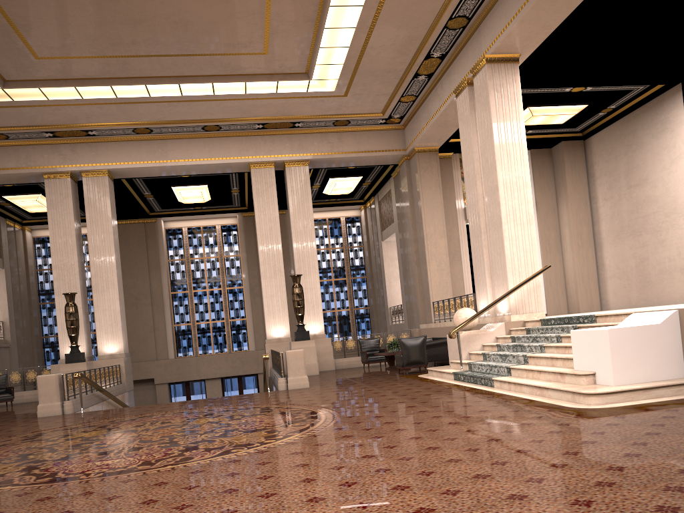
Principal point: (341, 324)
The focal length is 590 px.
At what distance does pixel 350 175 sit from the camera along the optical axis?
20.5 metres

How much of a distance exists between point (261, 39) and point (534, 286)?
772 centimetres

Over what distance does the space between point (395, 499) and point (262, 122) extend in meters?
14.9

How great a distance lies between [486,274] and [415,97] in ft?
19.9

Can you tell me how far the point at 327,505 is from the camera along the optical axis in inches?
145

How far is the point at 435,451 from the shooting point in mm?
4943

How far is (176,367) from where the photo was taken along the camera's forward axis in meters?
23.1

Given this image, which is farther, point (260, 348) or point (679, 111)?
point (260, 348)

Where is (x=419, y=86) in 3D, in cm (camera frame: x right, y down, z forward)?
(200, -615, 1525)

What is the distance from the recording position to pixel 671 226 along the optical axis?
1512cm

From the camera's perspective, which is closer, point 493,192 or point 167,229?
point 493,192

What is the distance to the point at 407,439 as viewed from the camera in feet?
18.3

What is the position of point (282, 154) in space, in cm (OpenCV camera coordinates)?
(-178, -503, 1748)

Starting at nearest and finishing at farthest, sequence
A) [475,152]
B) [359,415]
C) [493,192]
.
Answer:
[359,415]
[493,192]
[475,152]

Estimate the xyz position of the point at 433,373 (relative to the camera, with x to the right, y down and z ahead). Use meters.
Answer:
(1.88, 1.01, 12.02)

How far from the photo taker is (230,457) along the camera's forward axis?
5510mm

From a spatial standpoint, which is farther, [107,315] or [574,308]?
[574,308]

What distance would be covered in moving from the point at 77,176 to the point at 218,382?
379 inches

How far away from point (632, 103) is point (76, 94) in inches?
562

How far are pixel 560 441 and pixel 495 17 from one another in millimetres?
9624

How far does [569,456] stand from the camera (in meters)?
4.32

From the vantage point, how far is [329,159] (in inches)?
706

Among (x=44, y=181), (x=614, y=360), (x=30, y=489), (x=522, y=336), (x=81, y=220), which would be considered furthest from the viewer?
(x=81, y=220)
